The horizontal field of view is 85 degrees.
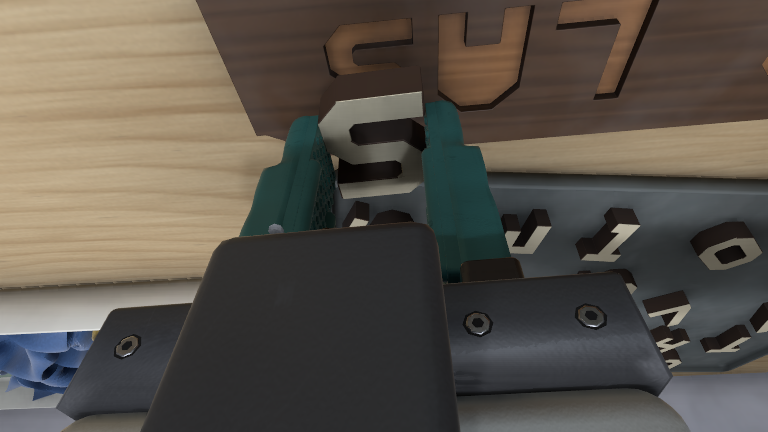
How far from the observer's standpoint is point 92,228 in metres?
0.309

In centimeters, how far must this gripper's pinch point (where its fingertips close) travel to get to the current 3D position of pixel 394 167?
1.5

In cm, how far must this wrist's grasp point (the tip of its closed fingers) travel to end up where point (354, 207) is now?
12.8

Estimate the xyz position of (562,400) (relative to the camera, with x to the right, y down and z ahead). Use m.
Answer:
(0.025, 0.026, 0.058)

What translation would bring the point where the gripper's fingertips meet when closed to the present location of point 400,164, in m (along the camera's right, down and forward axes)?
(0.009, 0.007, 0.009)

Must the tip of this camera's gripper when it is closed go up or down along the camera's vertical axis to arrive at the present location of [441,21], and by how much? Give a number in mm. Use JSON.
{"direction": "up", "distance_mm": 53}

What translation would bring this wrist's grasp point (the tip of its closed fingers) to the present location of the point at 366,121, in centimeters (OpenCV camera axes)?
(-0.3, -0.4, -1.5)

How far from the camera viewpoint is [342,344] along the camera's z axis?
0.044m

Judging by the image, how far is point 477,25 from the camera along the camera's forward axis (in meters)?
0.170

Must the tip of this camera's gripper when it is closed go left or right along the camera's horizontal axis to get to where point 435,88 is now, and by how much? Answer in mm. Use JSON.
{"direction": "right", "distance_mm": 26}

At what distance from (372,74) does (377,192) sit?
0.156 ft

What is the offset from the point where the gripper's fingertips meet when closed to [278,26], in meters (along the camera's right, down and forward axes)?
(-0.040, -0.048, 0.013)

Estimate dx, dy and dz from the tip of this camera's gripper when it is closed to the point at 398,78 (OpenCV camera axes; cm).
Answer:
(0.7, -1.7, -1.8)

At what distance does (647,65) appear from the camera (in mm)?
186

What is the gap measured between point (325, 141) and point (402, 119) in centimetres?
3.0

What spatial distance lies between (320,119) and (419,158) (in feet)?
0.127

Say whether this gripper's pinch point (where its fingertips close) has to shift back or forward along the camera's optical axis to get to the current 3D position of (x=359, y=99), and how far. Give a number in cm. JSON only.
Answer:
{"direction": "back", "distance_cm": 2.2}

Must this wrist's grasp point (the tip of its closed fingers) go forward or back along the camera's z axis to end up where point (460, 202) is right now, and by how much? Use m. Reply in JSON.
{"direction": "back", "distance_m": 0.052}

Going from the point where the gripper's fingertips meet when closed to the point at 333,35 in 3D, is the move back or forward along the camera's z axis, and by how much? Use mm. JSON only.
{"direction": "forward", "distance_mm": 21}

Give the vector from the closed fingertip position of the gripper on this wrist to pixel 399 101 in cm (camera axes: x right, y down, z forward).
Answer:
(0.7, -0.9, -2.2)
